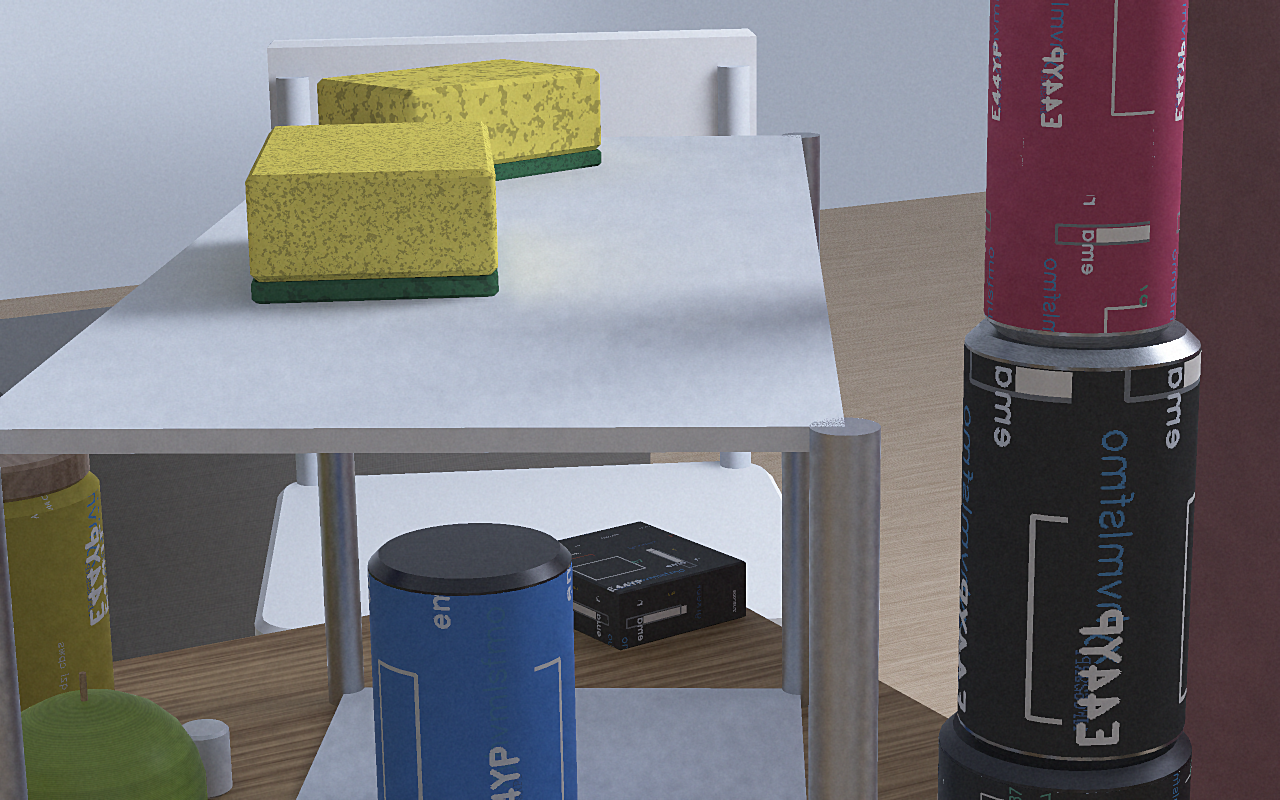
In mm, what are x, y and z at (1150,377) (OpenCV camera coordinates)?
(139, -6, 650)

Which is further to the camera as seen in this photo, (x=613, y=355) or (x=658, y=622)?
(x=658, y=622)

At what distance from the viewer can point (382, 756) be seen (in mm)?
868

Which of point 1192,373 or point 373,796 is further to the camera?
point 373,796

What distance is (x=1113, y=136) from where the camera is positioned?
634 mm

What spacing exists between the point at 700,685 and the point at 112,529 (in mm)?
1517

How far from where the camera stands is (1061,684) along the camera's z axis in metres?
0.670

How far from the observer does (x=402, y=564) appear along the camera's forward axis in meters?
0.851

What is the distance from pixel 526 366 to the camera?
0.584 m

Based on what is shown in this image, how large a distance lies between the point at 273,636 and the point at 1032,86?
0.591 m

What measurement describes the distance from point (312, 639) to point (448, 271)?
19.21 inches

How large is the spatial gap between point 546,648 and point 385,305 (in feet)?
0.747

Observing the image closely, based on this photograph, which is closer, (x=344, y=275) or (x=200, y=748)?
(x=344, y=275)

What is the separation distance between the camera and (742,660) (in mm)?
1081

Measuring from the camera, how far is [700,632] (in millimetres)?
1118

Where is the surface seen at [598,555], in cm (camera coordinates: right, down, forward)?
(-2.0, 7.4, 114.2)

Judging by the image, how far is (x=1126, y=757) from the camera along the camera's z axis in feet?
2.218
